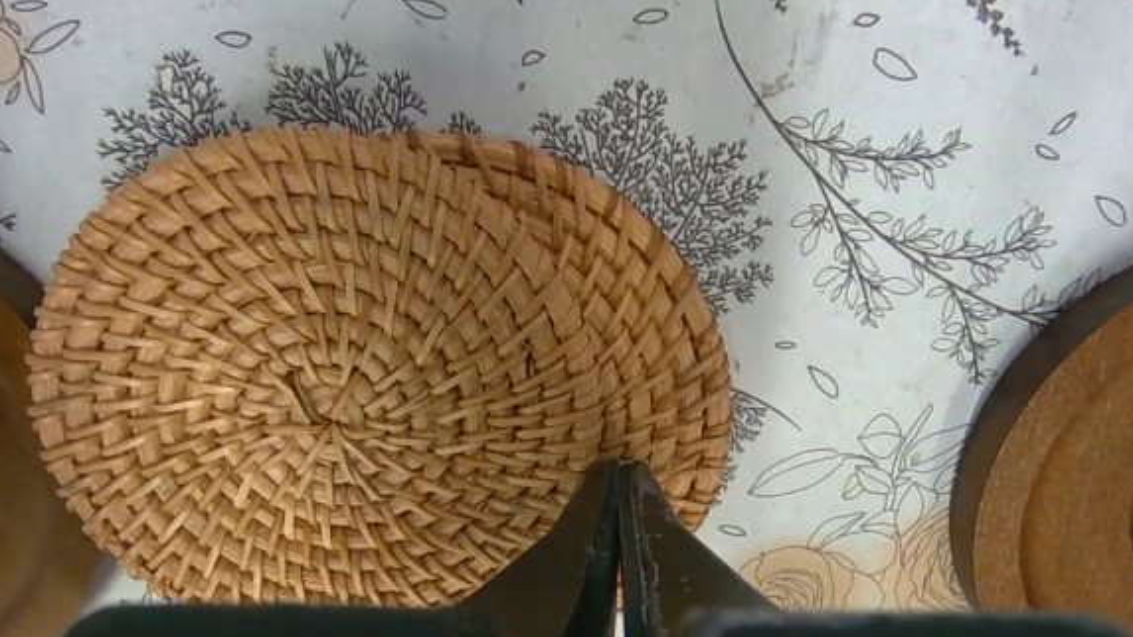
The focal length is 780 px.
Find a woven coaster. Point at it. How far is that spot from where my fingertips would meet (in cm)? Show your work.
Where the fingertips would meet: at (620, 481), depth: about 14.9 cm
Woven coaster: at (380, 366), depth: about 13.6 cm
Forward = object depth - fingertip depth = 13.6 - 14.9 = -1.3 cm
Right of the fingertips: about -4.2 cm
Down from the fingertips: about -2.2 cm
Straight-line distance = sqrt(forward^2 + right^2 + down^2) = sqrt((-1.3)^2 + (-4.2)^2 + (-2.2)^2) = 4.9 cm
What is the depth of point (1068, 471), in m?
0.152
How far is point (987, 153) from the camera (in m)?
0.141
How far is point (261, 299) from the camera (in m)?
0.131
